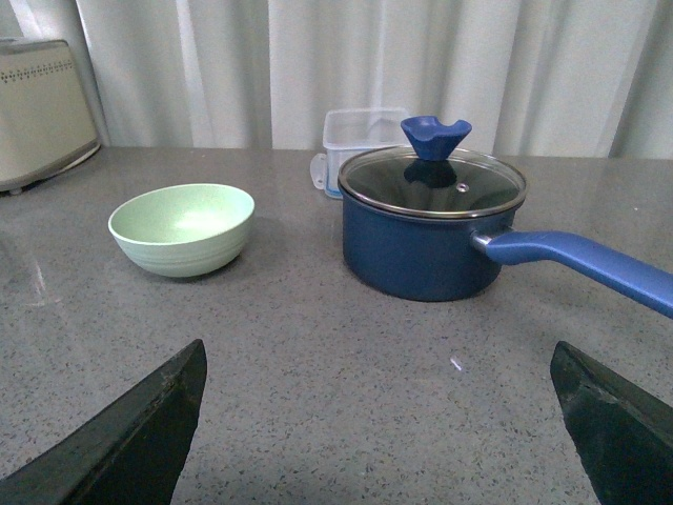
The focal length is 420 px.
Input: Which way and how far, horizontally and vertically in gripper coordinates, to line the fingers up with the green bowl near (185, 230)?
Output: left: 17cm, then down: 13cm
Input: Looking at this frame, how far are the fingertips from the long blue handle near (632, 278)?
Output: 20cm
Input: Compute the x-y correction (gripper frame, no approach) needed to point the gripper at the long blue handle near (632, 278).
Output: right: 16cm, then down: 6cm
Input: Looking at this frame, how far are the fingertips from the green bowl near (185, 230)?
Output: 39cm
